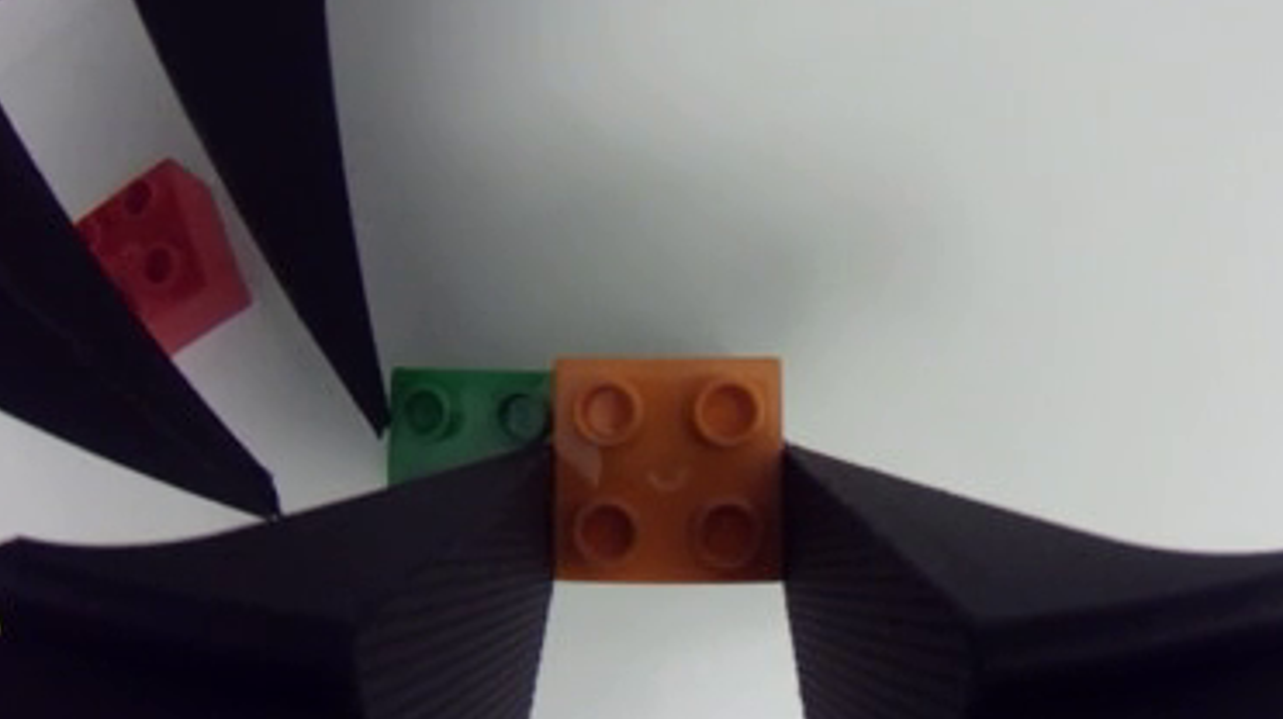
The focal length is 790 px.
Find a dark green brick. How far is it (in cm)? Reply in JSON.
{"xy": [472, 409], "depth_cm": 12.5}
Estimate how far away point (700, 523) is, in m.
0.102
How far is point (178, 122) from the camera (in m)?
0.158
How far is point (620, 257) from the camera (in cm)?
15.6
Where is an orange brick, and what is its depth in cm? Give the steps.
Position in the image: (669, 478)
Opposite edges: (667, 361), (667, 582)
Size in the image = 582 - 361 = 221 px
Real size ~ 3.1 cm
Distance = focal length * real size / size in the image = 790 * 3.1 / 221 = 11.1 cm
